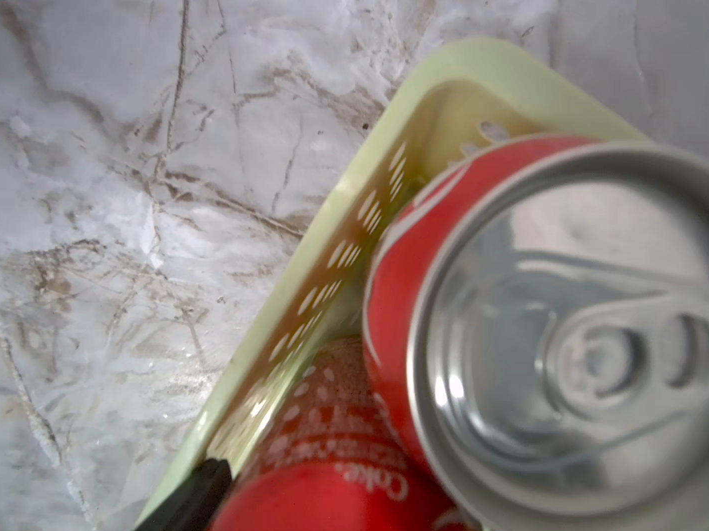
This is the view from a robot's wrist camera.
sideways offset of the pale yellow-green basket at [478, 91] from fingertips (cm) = right: 2.7
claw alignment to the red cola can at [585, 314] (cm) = right: 3.1, up: 6.3
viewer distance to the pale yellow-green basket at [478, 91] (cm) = 7.8
